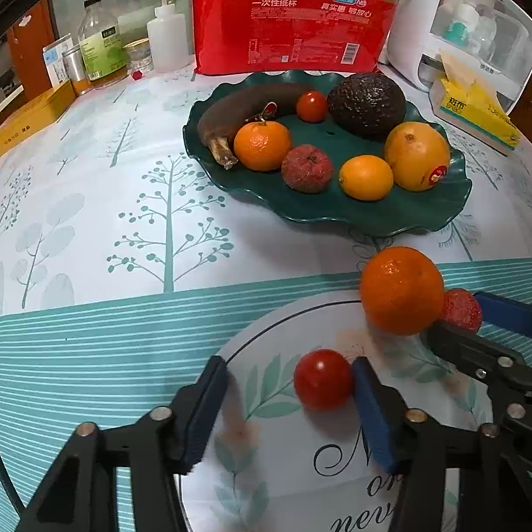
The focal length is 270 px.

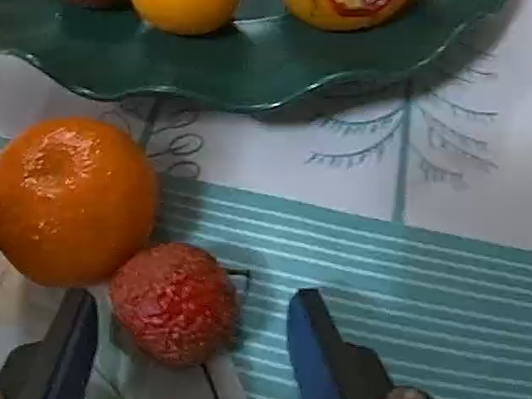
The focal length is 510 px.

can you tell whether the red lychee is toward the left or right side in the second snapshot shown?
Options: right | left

left

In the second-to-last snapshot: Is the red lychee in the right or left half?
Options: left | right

right

